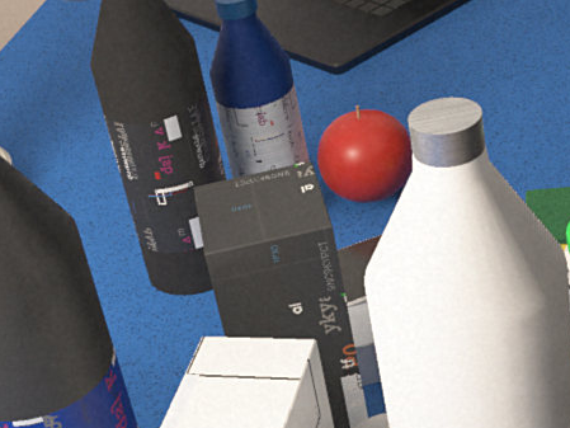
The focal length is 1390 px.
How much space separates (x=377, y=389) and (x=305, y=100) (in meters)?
0.42

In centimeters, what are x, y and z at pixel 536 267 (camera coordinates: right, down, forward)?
(10.5, 2.2, 58.7)

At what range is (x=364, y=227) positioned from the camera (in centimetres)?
107.9

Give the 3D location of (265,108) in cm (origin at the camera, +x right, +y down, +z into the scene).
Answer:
(-1.4, -7.8, 102.9)

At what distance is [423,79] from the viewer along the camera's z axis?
126.4 cm

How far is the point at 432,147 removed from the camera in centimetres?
56.7

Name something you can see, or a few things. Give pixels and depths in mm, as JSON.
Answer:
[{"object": "bottle", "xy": [28, 348], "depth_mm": 681}]

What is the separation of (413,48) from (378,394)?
49.3 cm

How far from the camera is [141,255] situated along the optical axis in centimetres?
110.0

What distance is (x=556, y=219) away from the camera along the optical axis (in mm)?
979

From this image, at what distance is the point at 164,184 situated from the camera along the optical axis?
3.247ft

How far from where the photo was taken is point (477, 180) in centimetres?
57.6

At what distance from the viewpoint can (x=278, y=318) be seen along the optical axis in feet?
2.49
